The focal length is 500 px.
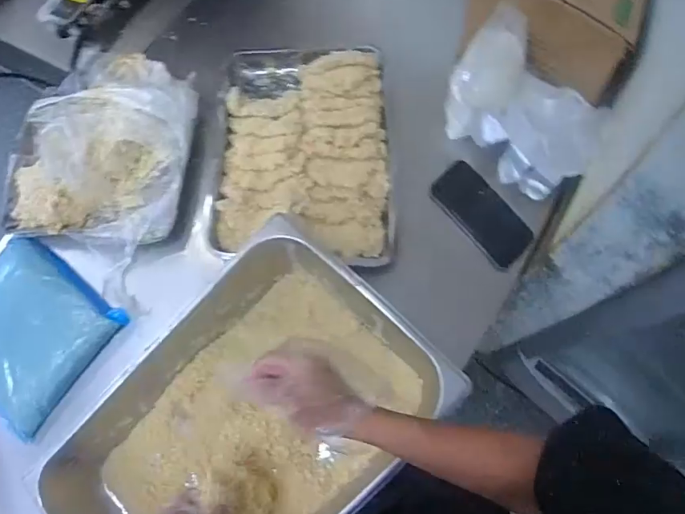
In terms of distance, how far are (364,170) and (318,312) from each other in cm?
21.5

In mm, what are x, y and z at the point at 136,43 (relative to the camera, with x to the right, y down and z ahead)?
(-381, -433, 854)

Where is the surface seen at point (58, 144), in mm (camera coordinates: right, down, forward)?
(-458, -196, 705)

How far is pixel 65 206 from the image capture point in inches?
28.03

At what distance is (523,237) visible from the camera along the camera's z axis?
0.70 m

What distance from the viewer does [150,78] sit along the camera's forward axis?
2.657ft

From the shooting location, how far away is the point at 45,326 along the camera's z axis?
67.9 cm

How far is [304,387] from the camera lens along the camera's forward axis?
0.48 meters

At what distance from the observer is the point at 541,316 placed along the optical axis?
0.90 m

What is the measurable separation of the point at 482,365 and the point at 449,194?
84.3 cm

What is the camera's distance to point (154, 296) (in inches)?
28.96

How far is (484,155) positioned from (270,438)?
1.717ft

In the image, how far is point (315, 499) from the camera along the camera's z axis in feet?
1.97

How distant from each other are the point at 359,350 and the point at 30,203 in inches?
23.25

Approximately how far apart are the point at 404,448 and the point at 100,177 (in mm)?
632

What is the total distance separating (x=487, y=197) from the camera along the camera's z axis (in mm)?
730

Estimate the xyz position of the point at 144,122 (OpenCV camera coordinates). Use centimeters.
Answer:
(-30.8, -22.1, 72.6)
